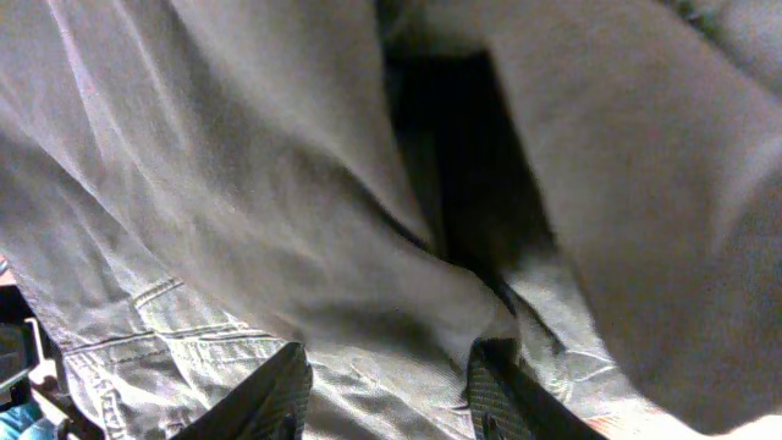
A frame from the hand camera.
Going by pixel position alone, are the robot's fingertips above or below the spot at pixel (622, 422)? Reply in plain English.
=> In the 2D image, the robot's fingertips are above the spot at pixel (622, 422).
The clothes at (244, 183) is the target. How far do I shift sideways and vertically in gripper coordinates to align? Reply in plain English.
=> The sideways and vertical offset from the gripper's axis to the clothes at (244, 183) is 3.6 cm to the left and 3.8 cm up.
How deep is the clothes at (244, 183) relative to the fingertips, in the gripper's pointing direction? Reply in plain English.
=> The remaining forward travel before the fingers are even with the clothes at (244, 183) is 2.2 cm.
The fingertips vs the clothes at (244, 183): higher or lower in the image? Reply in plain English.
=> In the image, the fingertips appear lower than the clothes at (244, 183).
